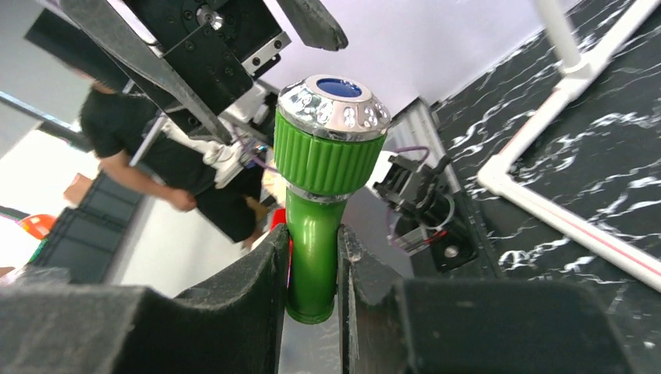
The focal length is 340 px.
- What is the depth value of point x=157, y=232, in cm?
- 210.5 centimeters
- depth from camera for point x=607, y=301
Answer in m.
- 0.359 meters
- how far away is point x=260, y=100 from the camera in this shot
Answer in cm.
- 58.9 centimeters
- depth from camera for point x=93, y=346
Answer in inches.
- 1.2 inches
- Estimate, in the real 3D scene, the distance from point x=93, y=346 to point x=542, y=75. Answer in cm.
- 67.5 centimeters
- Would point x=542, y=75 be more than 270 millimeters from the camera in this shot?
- yes
